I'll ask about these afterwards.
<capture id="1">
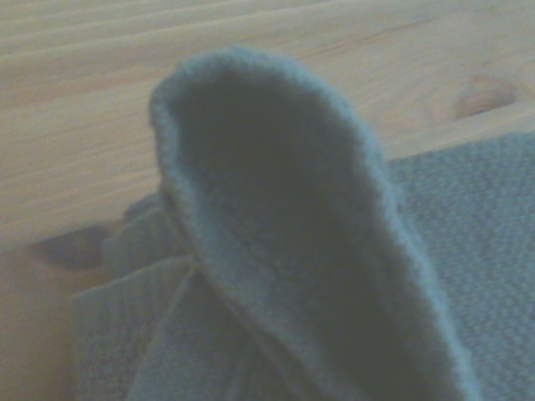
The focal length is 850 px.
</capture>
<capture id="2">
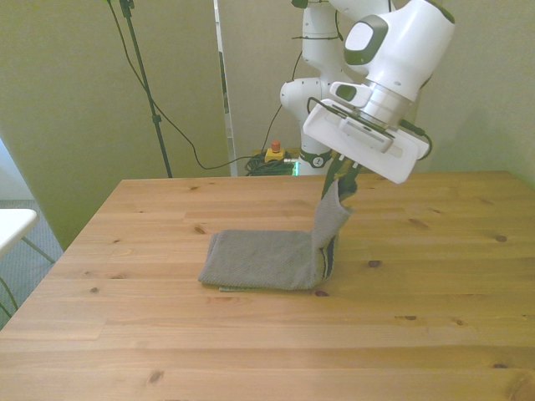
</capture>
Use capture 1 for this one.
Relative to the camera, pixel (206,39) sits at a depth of 32.3 centimeters.
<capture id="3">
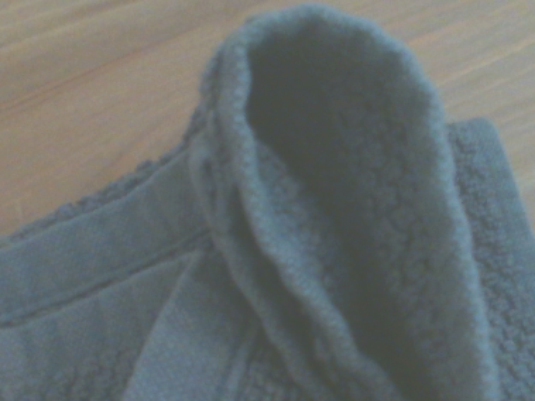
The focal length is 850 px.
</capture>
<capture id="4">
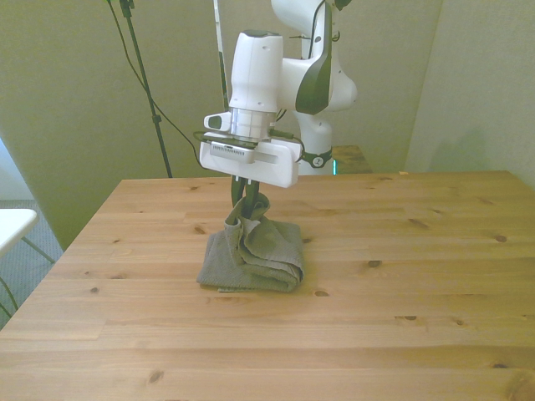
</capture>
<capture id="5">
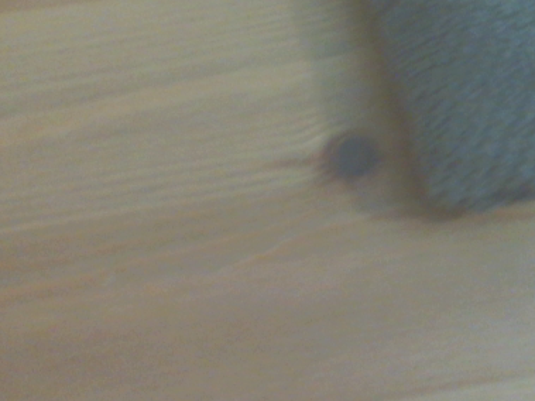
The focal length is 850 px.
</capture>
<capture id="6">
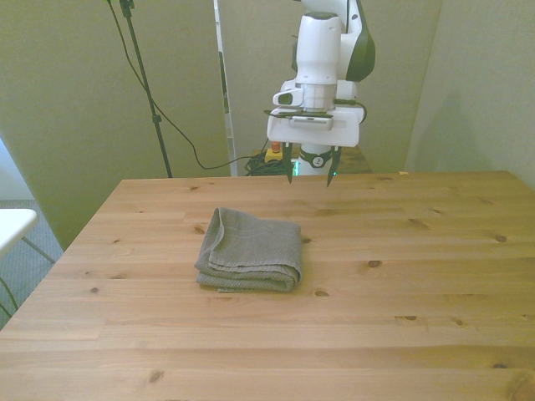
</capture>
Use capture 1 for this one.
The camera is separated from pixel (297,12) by 34.3 centimeters.
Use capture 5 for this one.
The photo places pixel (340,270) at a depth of 24.7 centimeters.
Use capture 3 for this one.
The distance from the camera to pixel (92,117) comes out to 26.2 centimeters.
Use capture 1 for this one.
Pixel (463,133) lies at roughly 35.6 centimeters from the camera.
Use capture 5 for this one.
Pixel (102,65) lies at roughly 26.0 centimeters from the camera.
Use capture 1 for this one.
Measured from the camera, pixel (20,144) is 28.2 centimeters away.
